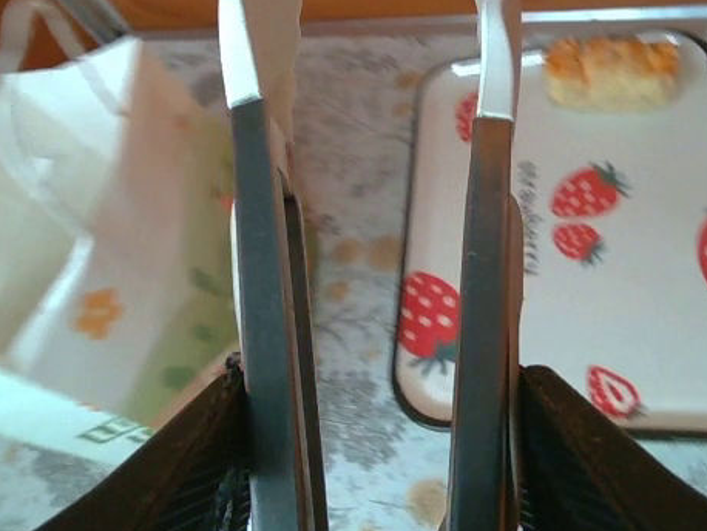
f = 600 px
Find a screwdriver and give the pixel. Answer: No screwdriver in view, so I can't say.
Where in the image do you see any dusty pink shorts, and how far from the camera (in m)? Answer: I'd need a view that shows the dusty pink shorts, and this one doesn't.
